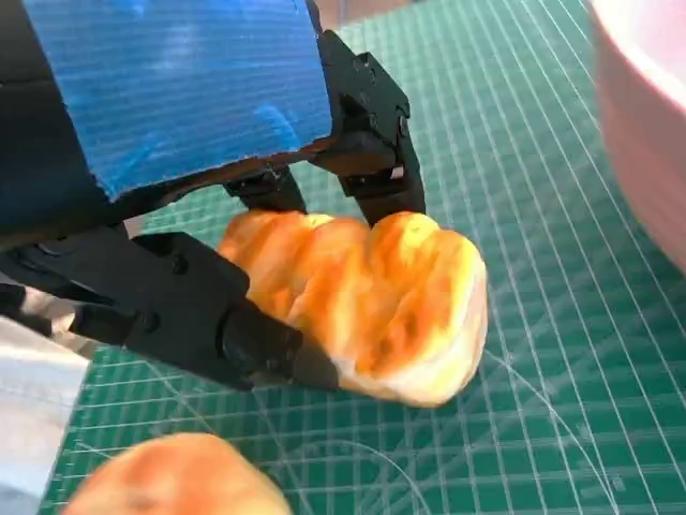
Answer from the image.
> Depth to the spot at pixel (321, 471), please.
About 14.9 centimeters from the camera.
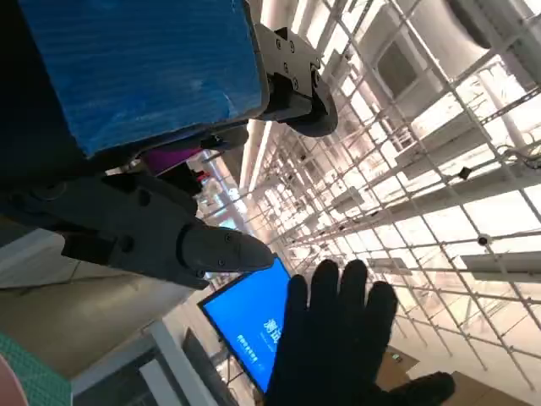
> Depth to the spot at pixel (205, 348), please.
About 125.1 centimeters from the camera.
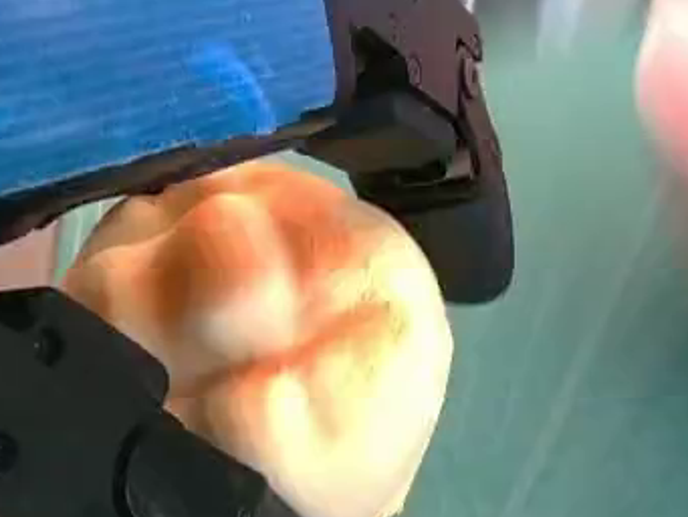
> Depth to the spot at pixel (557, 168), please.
About 39.8 centimeters from the camera.
